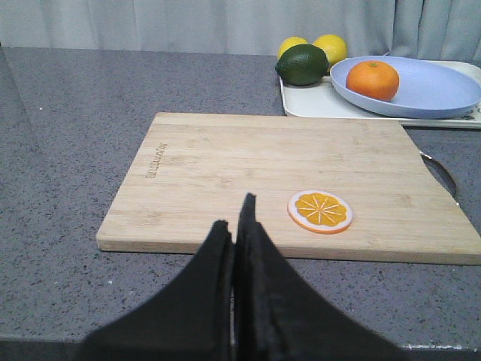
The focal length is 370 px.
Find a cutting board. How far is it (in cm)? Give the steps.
Position in the image: (198, 163)
Edge pixels: (123, 180), (447, 192)
Size in the image = sqrt((447 - 123)**2 + (192 - 180)**2) = 324 px
True size ~ 32.9 cm
Depth = focal length * true size / size in the image = 370 * 32.9 / 324 = 37.6 cm
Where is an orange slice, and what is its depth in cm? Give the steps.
Position in the image: (319, 210)
Edge pixels: (288, 205), (352, 218)
Size in the image = sqrt((352 - 288)**2 + (218 - 205)**2) = 65 px
True size ~ 5.8 cm
Depth = focal length * true size / size in the image = 370 * 5.8 / 65 = 33.0 cm
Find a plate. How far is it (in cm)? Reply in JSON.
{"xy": [434, 92], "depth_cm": 62.3}
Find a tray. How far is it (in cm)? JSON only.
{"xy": [318, 101], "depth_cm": 59.2}
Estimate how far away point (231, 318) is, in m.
0.105
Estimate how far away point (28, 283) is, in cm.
29.2
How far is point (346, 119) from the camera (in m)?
0.504
